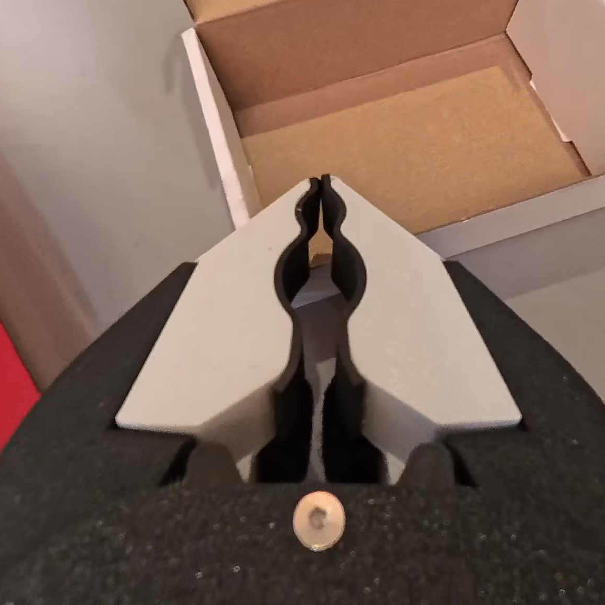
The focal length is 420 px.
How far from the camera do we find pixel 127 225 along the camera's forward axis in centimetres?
19.2

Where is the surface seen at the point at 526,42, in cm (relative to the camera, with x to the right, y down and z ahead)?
(10.6, -12.3, 17.4)

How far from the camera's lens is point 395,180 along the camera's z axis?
7.12 inches

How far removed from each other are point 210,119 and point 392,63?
107 mm

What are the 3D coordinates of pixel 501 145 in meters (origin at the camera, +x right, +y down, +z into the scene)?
(0.092, -0.073, 0.178)

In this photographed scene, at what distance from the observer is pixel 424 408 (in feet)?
0.227

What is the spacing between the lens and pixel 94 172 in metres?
0.200

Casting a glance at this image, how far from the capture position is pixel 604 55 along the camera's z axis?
14.0cm

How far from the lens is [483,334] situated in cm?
8.0

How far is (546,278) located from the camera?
16.8cm

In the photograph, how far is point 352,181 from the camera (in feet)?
0.599

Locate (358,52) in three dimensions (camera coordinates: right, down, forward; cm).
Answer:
(2.7, -11.8, 17.8)

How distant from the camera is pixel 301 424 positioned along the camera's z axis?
168 millimetres
